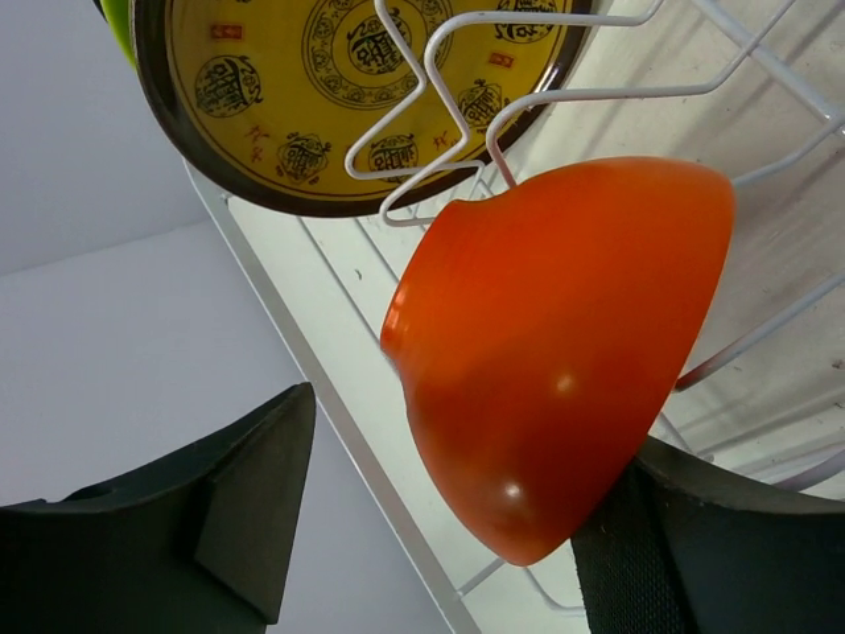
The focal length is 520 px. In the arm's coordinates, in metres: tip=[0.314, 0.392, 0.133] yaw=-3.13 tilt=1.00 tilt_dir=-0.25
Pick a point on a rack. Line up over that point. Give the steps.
Rack: at (787, 105)
Spot straight below the gripper: (670, 273)
Gap right in the image ≈ 0.017 m
Gap up in the image ≈ 0.066 m
Image right, in the arm's axes = (cos(yaw), sin(yaw)) = (cos(-3.13), sin(-3.13)) = (-1.000, -0.012)
Image up, in the arm's axes = (-sin(yaw), cos(yaw)) = (0.012, -1.000)
Move = gap right * image right + gap up * image up = 0.017 * (-1.000, -0.012) + 0.066 * (0.012, -1.000) = (-0.016, -0.066) m
New position = tip + move = (0.314, 0.392) + (-0.016, -0.066) = (0.298, 0.326) m
Distance to move = sqrt((-0.016)^2 + (-0.066)^2) = 0.068 m
Lined up to begin with (within 0.02 m)? 0.068 >= 0.02, so no
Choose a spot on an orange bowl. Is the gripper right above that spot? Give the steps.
Orange bowl: at (547, 311)
Spot straight below the gripper: (670, 273)
Gap right in the image ≈ 0.039 m, after correcting for the viewing angle (in raw pixels, the point is left of the landing spot)
Gap up in the image ≈ 0.051 m, after correcting for the viewing angle (in raw pixels, the point is below the landing spot)
Image right, in the arm's axes = (cos(yaw), sin(yaw)) = (cos(-3.13), sin(-3.13)) = (-1.000, -0.012)
Image up, in the arm's axes = (-sin(yaw), cos(yaw)) = (0.012, -1.000)
Move = gap right * image right + gap up * image up = 0.039 * (-1.000, -0.012) + 0.051 * (0.012, -1.000) = (-0.038, -0.051) m
New position = tip + move = (0.314, 0.392) + (-0.038, -0.051) = (0.276, 0.341) m
Distance to move = sqrt((-0.038)^2 + (-0.051)^2) = 0.064 m
Lined up (within 0.02 m)? 0.064 >= 0.02, so no
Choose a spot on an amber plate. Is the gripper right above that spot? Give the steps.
Amber plate: at (262, 91)
Spot straight below the gripper: (670, 273)
Gap right in the image ≈ -0.102 m
Gap up in the image ≈ 0.060 m
Image right, in the arm's axes = (cos(yaw), sin(yaw)) = (cos(-3.13), sin(-3.13)) = (-1.000, -0.012)
Image up, in the arm's axes = (-sin(yaw), cos(yaw)) = (0.012, -1.000)
Move = gap right * image right + gap up * image up = -0.102 * (-1.000, -0.012) + 0.060 * (0.012, -1.000) = (0.103, -0.059) m
New position = tip + move = (0.314, 0.392) + (0.103, -0.059) = (0.417, 0.333) m
Distance to move = sqrt(0.103^2 + (-0.059)^2) = 0.119 m
Lined up (within 0.02 m)? 0.119 >= 0.02, so no
